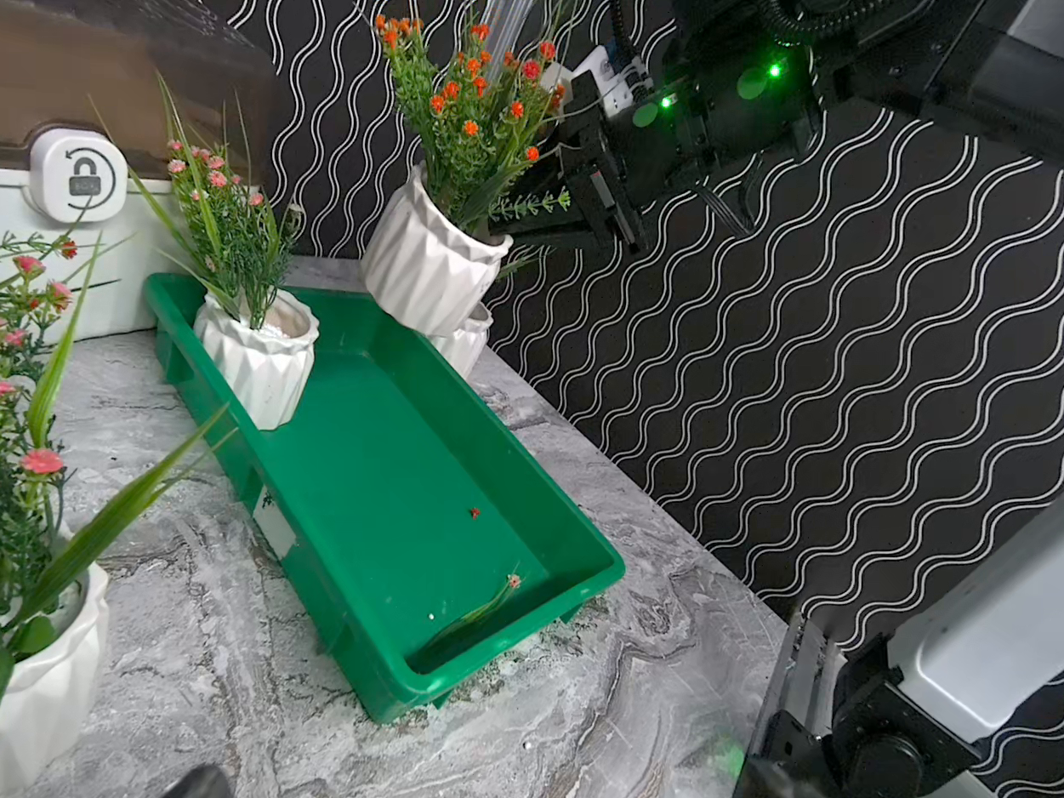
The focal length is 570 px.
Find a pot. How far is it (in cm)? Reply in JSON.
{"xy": [427, 268], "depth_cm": 39.6}
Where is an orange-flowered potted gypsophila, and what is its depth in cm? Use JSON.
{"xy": [478, 105], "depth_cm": 35.6}
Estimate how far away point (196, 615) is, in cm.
33.4
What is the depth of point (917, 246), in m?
0.544
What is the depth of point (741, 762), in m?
0.469
